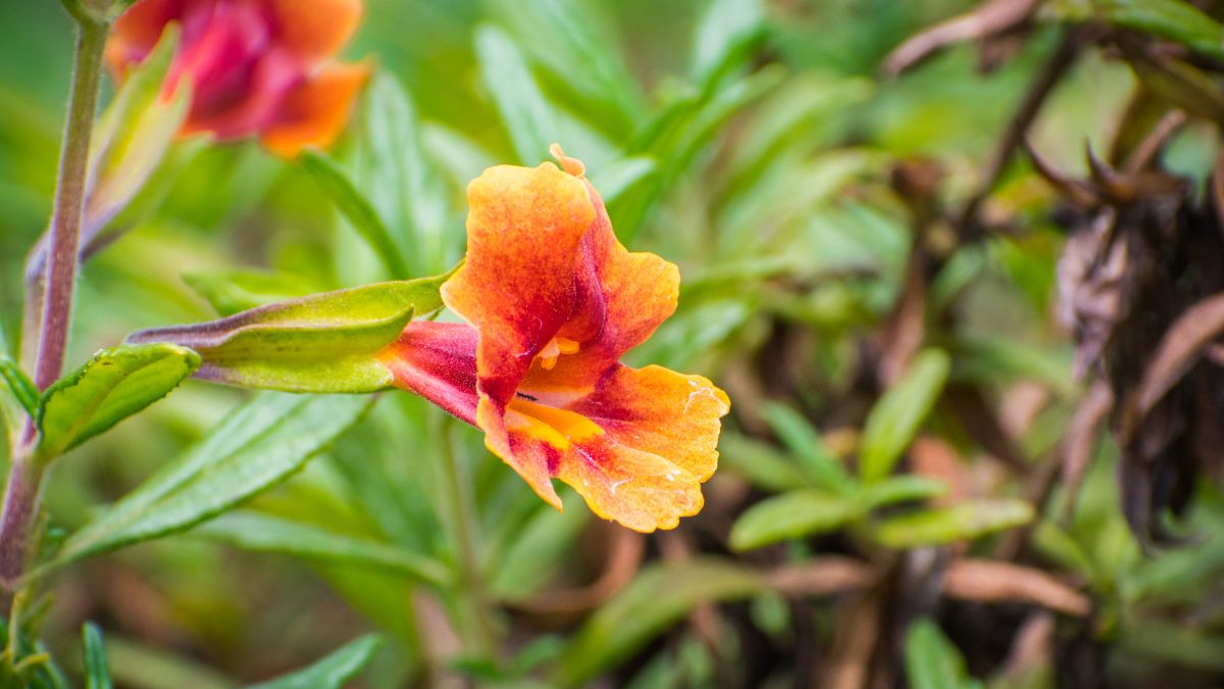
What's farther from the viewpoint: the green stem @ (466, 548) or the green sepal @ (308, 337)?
the green stem
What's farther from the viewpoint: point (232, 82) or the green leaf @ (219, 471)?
point (232, 82)
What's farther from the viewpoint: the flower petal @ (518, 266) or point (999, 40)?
point (999, 40)
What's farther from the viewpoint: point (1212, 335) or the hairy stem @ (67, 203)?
point (1212, 335)
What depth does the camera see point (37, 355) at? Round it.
roughly 11cm
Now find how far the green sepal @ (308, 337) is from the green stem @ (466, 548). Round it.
roughly 5cm
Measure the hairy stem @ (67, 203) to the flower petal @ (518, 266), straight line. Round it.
roughly 3cm
